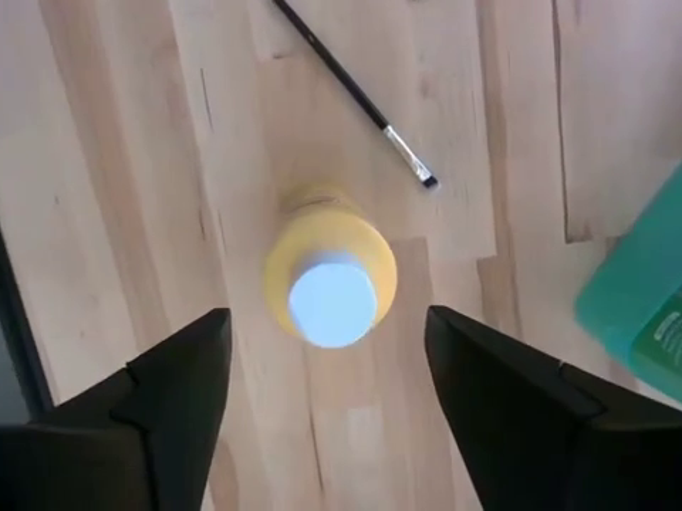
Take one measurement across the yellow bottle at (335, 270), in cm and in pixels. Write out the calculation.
Physical size: about 4.5 cm
Opposite edges: (274, 246), (393, 293)
Size in pixels = sqrt((393 - 274)^2 + (293 - 246)^2) = 128 px
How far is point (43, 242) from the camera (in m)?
0.299
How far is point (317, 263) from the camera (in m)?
0.139
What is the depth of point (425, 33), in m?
0.269
